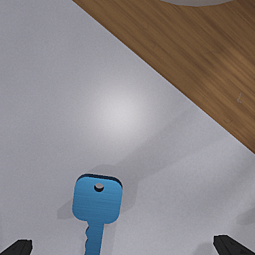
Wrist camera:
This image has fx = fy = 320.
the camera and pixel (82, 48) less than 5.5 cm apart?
no

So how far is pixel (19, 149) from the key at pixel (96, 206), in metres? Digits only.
0.040

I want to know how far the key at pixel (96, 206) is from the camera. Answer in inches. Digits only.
5.2

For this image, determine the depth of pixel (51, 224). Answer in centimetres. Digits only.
13.6

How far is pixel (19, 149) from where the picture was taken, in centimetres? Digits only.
12.9

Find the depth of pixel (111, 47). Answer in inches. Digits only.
4.7

